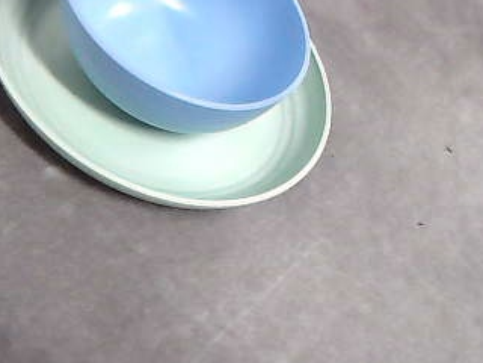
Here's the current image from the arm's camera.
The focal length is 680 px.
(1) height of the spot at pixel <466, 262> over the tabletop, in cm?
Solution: 0.0 centimetres
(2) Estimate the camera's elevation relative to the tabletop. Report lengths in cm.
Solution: 28.9 centimetres
